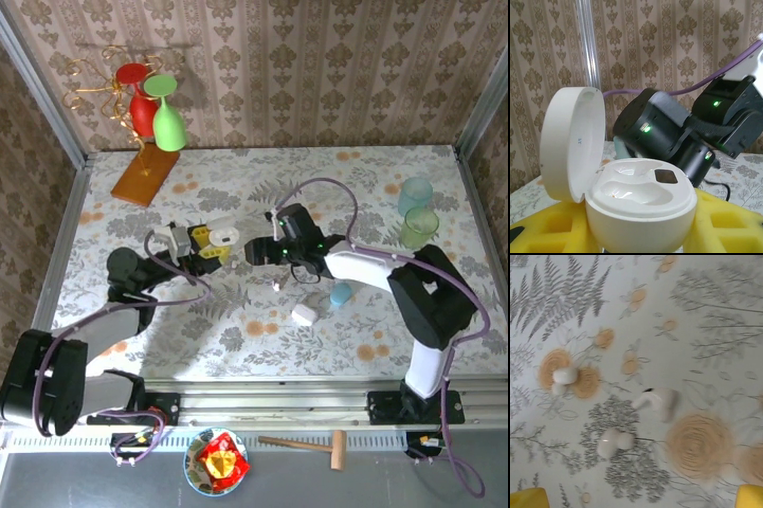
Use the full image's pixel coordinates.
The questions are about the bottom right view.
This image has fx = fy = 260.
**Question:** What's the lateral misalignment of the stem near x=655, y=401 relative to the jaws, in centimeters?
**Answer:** right: 1 cm

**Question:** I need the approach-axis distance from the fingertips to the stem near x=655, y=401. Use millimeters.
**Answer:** 86 mm

